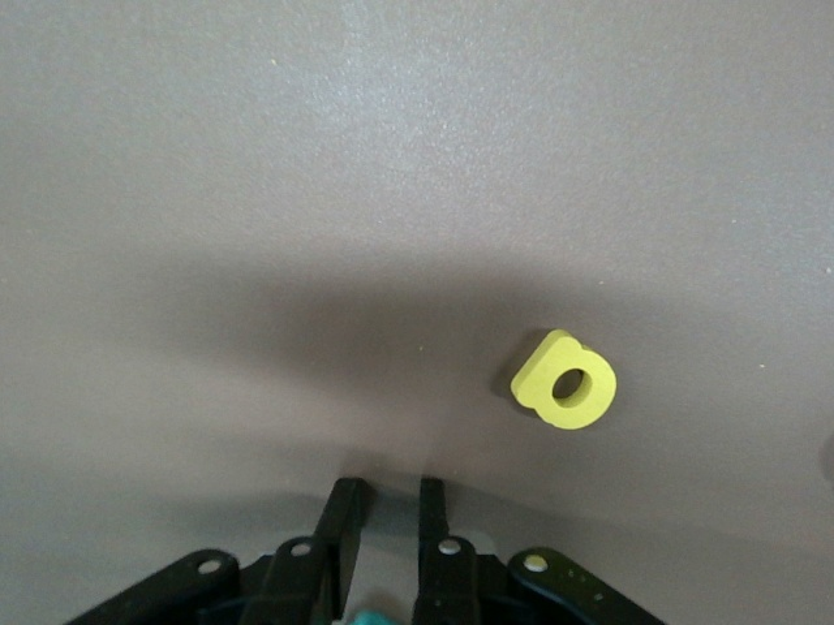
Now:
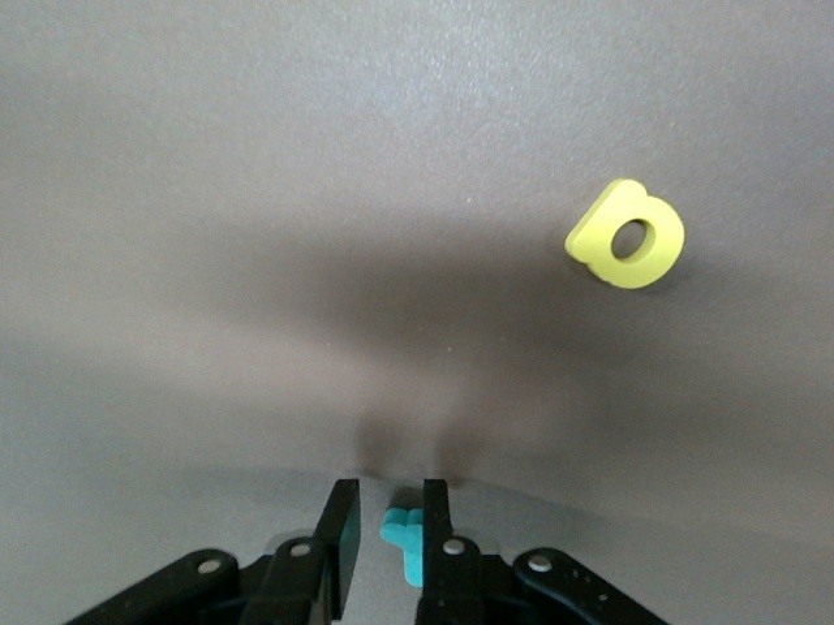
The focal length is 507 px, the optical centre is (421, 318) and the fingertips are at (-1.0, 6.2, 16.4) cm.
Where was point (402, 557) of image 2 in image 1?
out of view
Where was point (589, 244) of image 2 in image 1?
[533, 391]
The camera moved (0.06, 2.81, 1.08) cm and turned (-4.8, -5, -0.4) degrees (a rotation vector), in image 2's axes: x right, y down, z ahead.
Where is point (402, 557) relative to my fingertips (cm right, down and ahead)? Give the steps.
Match in image 1: out of view, so can't triangulate
Depth ≈ 17.3 cm
Right of the camera ≈ -0.7 cm
Down from the camera ≈ 8.3 cm
From the fingertips = (right, down, depth) - fingertips = (-0.7, 8.3, 17.3) - (-1.0, 6.2, 16.4) = (0.3, 2.1, 0.9) cm
Between the fingers? no
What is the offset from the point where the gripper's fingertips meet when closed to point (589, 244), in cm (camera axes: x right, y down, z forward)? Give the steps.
Match in image 1: (533, 391)
Lens distortion: small
With the camera's turn undone = (533, 391) rotated by (4.8, 5, 0.4) degrees = (579, 350)
Disparity in y = 350 - 244 = 106 px
Pixels from centre = 350 - 318 = 32 px
Depth = (focal length × move down - pixels from centre × move ahead) / disparity = (507 × 2.81 - 32 × 1.08) / 106 = (1424.67 - 34.56) / 106 = 1390.11 / 106 = 13.1 cm
Right of the camera = (x - centre x) × depth / focal length = (589 - 421) × 13.1 / 507 = 4.3 cm
Down from the camera = (y - centre y) × depth / focal length = (244 - 318) × 13.1 / 507 = -1.9 cm
From the fingertips = (right, down, depth) - fingertips = (4.3, -1.9, 13.1) - (-1.0, 6.2, 16.4) = (5.3, -8.1, -3.3) cm
Between the fingers? no
